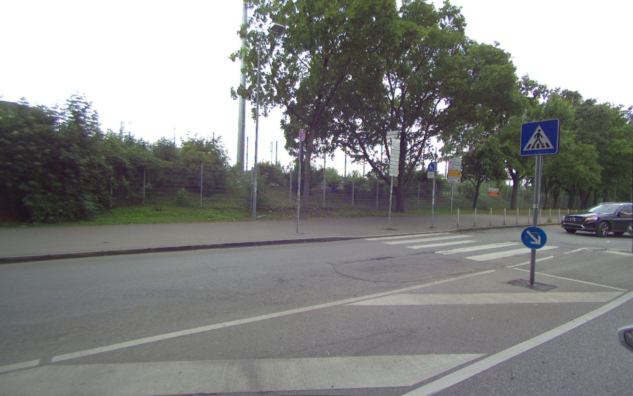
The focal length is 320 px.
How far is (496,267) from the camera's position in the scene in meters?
7.01

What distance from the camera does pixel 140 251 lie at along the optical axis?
26.9ft

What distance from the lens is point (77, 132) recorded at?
12.5 m

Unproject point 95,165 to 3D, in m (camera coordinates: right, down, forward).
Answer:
(-9.05, -1.37, 13.11)

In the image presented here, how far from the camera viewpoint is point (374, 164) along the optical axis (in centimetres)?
2658

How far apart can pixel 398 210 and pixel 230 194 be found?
11565mm

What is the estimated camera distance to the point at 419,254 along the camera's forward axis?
877 centimetres

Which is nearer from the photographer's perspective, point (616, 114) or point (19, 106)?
point (19, 106)

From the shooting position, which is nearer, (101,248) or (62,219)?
(101,248)

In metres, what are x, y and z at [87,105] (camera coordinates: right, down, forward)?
(-9.27, -3.65, 12.99)

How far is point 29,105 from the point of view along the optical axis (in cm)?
1202

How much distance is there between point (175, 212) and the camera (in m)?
14.4

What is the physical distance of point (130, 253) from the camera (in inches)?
307

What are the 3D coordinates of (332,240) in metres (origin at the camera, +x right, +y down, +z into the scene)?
(0.45, 1.28, 10.85)

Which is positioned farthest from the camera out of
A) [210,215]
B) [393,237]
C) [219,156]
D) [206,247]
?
[219,156]

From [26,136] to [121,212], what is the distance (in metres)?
3.92

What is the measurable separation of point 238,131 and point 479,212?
1990 cm

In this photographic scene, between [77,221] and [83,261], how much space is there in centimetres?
629

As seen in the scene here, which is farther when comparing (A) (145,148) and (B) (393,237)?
(A) (145,148)

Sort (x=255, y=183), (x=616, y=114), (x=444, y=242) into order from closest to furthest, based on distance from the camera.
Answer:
1. (x=444, y=242)
2. (x=255, y=183)
3. (x=616, y=114)

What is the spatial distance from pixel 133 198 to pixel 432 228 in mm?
13690

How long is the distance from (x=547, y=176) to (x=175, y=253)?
150 feet

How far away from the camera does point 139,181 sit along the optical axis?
598 inches
